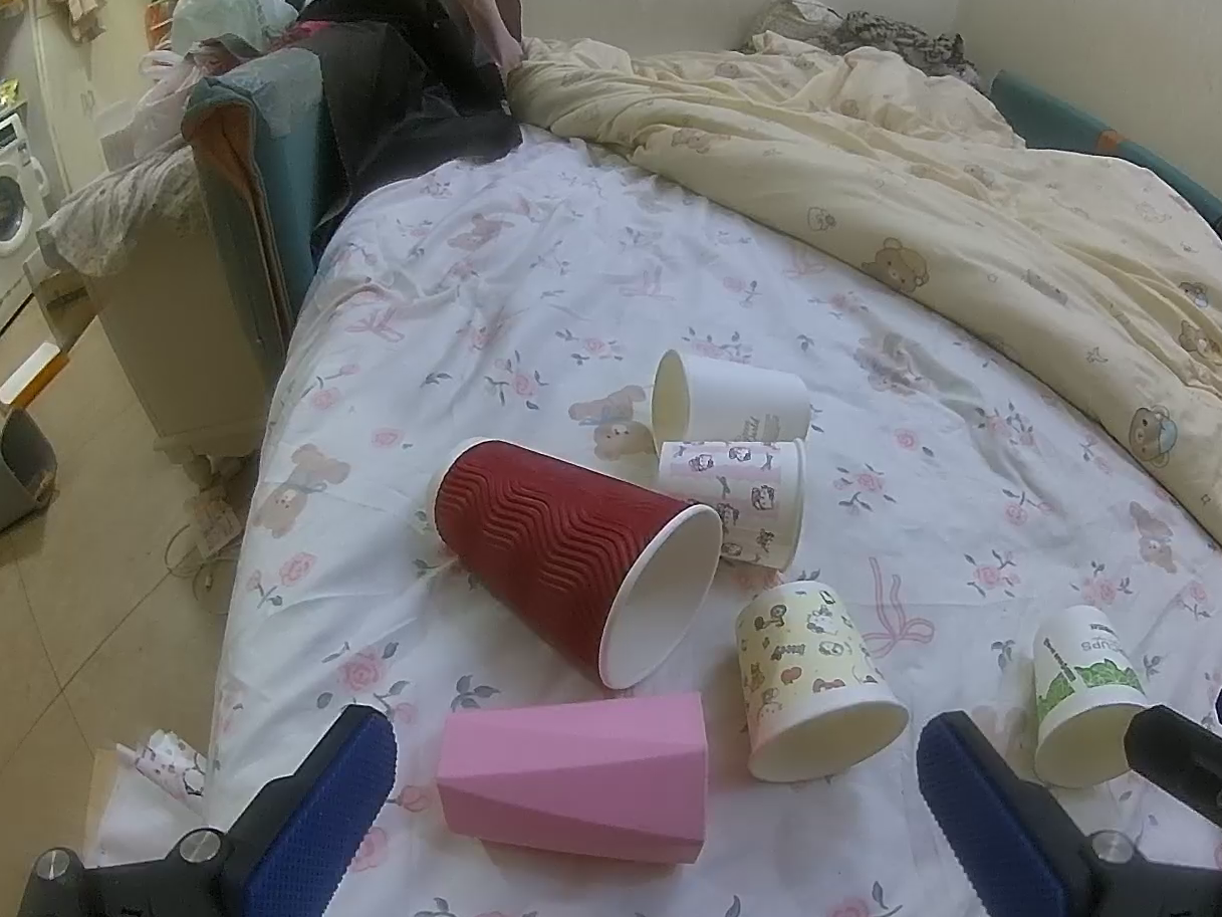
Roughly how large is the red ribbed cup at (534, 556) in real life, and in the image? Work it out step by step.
True size ≈ 13.3 cm
Edge pixels: (433, 524), (696, 609)
Size in the image = sqrt((696 - 433)^2 + (609 - 524)^2) = 276 px
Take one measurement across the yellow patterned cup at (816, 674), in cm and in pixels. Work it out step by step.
True size ≈ 5.7 cm
Edge pixels: (747, 717), (865, 645)
Size in the image = sqrt((865 - 747)^2 + (717 - 645)^2) = 138 px
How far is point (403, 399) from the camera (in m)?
0.364
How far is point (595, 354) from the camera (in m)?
0.429
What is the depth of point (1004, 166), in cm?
72.7
